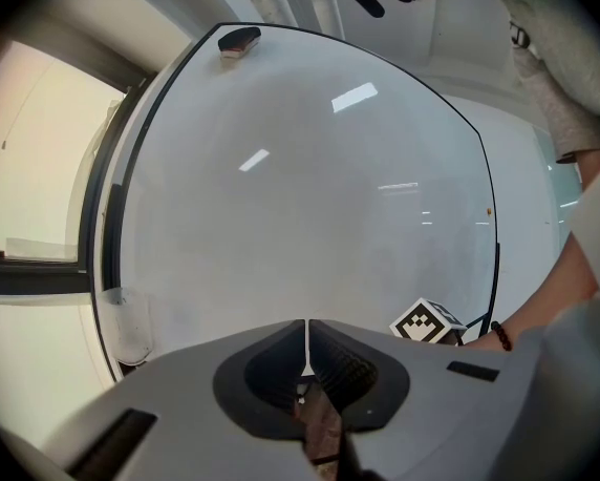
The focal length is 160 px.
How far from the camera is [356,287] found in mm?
260

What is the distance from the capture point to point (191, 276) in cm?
21.3

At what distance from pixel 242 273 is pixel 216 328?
10.1cm

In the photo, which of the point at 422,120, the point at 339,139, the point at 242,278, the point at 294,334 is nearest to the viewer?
the point at 294,334

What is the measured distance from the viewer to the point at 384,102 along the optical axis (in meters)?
0.29

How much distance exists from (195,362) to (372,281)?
0.28 m

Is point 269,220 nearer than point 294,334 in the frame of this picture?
No

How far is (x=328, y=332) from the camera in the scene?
0.260ft

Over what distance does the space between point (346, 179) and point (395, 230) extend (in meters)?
0.14

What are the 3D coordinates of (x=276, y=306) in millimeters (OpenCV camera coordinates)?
(-38, 102, 235)

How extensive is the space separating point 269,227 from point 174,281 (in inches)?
6.78

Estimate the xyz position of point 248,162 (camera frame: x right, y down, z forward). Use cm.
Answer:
(-8.3, -12.4, 23.1)

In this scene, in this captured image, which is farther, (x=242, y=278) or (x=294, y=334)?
(x=242, y=278)

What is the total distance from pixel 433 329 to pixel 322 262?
0.18 meters

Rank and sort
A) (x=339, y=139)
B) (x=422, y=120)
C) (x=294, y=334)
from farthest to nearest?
(x=422, y=120), (x=339, y=139), (x=294, y=334)

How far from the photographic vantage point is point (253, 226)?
23.2 centimetres

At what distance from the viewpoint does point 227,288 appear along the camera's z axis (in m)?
0.22

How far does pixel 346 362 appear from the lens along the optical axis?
0.06 meters

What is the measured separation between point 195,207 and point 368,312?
34.4 cm

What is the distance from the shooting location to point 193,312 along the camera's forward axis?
0.21 m

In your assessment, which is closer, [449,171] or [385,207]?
[385,207]

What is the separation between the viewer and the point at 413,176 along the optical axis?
0.29 m

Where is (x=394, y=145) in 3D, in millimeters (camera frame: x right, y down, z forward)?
(209, -214, 285)
